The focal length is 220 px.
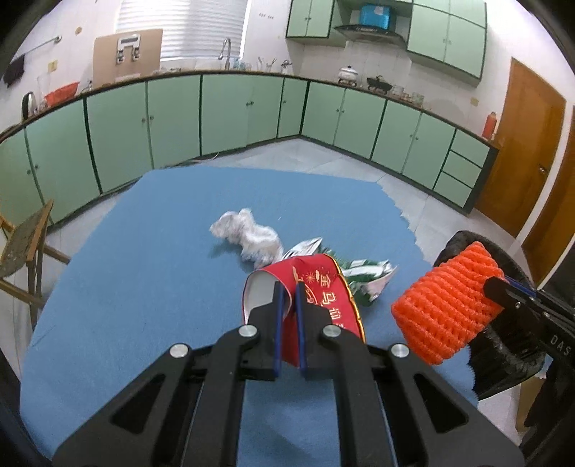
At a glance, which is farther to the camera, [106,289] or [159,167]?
[159,167]

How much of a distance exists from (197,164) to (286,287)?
179.2cm

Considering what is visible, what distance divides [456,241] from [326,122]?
232.7 centimetres

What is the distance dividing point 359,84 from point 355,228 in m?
2.67

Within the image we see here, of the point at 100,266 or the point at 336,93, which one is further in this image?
the point at 336,93

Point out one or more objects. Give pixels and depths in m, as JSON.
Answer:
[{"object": "red paper cup", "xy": [323, 291], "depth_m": 0.153}, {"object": "blue mat", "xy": [143, 280], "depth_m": 0.220}, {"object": "green carton", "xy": [366, 277], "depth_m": 0.219}]

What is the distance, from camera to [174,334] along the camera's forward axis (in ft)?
0.59

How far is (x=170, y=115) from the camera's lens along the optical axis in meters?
1.23

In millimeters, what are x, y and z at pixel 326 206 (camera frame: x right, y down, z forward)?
(66, -52, 387)

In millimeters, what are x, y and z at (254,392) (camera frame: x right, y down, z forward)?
(-29, 134, 152)

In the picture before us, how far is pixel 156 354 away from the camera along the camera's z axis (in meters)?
0.16

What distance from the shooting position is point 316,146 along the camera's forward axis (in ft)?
7.84

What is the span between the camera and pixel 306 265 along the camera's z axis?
151mm

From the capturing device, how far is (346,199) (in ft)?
1.36

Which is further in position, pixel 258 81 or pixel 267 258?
pixel 258 81

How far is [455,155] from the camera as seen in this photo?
151.1 cm

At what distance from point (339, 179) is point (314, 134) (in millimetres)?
2227

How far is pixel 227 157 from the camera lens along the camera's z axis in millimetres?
1818
